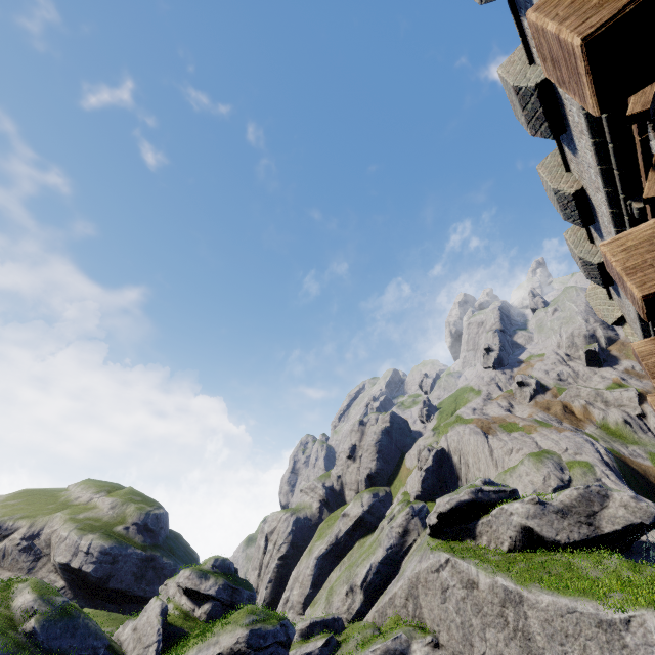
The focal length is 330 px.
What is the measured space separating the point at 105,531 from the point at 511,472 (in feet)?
191

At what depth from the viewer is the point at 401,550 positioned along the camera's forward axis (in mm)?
42844

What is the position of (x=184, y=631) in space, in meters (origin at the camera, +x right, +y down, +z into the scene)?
(-13.02, 27.77, 29.88)

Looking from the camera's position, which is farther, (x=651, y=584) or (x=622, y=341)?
(x=622, y=341)

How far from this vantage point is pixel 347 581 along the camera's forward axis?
40.4 metres

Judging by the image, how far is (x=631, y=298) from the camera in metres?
2.07

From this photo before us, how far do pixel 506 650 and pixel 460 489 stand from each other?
13482mm

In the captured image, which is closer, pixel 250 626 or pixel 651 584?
pixel 651 584

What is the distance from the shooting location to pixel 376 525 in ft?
203

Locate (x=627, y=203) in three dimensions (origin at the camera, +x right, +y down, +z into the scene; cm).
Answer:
(570, -236, 621)

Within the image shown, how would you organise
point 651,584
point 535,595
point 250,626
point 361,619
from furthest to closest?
point 361,619 > point 250,626 > point 535,595 > point 651,584

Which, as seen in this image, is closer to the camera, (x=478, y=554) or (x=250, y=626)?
(x=250, y=626)

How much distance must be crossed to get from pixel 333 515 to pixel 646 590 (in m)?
55.6

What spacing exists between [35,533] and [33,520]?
107 inches

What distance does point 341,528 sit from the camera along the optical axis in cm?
6022

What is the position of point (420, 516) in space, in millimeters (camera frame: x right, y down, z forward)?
(13195, 26900, 46656)

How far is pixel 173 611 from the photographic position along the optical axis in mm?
32344

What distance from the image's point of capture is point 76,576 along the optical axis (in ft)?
143

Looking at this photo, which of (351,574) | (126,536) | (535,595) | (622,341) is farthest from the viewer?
(622,341)

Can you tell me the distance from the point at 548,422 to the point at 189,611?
60577mm

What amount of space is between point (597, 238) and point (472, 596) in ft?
97.5

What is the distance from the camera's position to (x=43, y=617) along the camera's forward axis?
25.0 m

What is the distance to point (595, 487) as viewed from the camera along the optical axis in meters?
31.3
